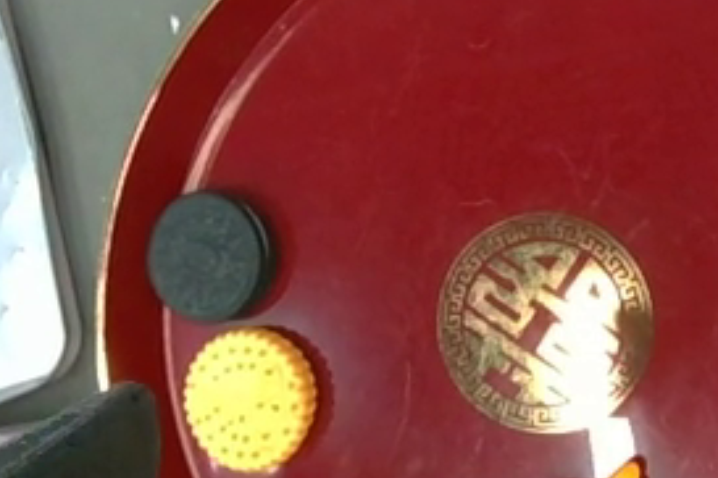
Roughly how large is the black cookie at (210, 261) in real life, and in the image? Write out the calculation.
Physical size: about 4.4 cm
Endpoints: (210, 193), (210, 321)
Apparent size = 321 - 193 = 128 px
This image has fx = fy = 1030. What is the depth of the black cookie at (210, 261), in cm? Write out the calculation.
Depth = focal length * physical size / apparent size = 1030 * 4.4 / 128 = 35.4 cm
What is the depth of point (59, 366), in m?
0.38
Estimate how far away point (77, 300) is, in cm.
38.4
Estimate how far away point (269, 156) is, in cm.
35.7
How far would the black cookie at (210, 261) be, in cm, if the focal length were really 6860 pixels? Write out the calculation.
Depth = focal length * physical size / apparent size = 6860 * 4.4 / 128 = 235.8 cm
